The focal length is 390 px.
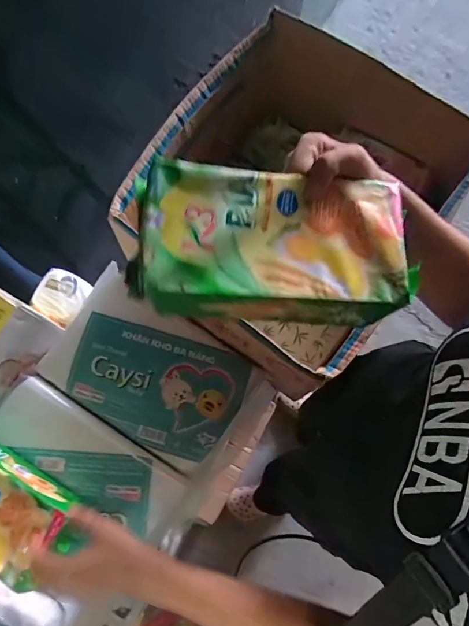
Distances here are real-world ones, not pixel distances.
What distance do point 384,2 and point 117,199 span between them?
197.6cm

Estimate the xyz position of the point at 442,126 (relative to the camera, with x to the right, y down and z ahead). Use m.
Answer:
(0.302, -0.263, 0.619)

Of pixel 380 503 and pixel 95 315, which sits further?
pixel 95 315

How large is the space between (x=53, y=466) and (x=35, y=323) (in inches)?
8.24

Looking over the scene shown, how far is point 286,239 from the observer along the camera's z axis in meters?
0.314

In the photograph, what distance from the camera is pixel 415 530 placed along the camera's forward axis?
208 mm

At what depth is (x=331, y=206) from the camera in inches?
12.63

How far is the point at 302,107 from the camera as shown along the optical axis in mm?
744

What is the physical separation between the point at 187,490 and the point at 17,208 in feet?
4.071

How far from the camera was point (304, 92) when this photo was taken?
0.721m

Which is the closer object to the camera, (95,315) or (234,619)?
(234,619)

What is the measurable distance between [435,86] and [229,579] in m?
2.140

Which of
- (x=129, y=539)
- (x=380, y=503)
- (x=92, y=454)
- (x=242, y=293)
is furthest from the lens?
(x=92, y=454)

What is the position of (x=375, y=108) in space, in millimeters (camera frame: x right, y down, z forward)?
(220, -310, 667)

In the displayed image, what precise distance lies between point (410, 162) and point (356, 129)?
0.111 meters

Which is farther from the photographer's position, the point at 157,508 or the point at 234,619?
the point at 157,508

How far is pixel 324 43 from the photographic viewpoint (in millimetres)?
650

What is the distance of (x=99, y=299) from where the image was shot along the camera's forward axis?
648 mm

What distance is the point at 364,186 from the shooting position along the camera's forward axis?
1.097 feet

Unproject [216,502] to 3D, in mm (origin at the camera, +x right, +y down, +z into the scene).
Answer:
(-51, 532, 1014)

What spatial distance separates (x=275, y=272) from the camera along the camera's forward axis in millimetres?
303

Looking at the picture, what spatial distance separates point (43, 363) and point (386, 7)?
7.081ft

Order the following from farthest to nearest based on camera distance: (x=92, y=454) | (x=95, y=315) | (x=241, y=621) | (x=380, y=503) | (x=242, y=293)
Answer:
(x=95, y=315) → (x=92, y=454) → (x=380, y=503) → (x=241, y=621) → (x=242, y=293)
